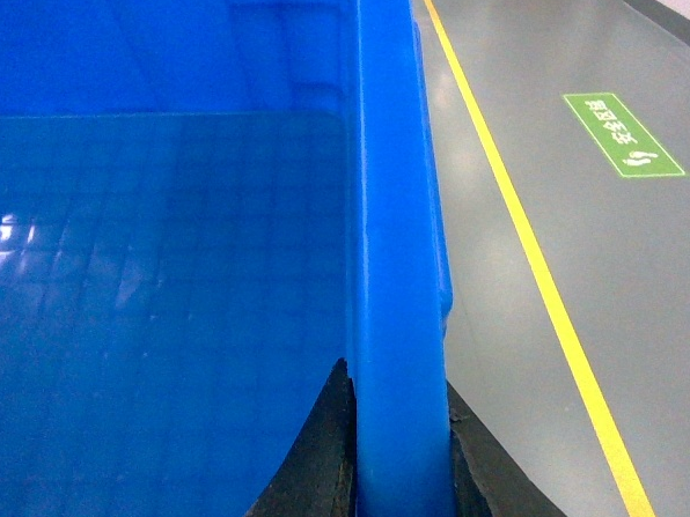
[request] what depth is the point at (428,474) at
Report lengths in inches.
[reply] 2.9
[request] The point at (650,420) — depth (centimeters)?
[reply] 116.5
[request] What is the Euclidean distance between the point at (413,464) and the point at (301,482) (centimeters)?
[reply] 1.8
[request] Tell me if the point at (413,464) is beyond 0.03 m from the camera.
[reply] yes
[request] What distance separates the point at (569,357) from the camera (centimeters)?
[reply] 127.4
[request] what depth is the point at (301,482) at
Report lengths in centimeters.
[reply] 6.6
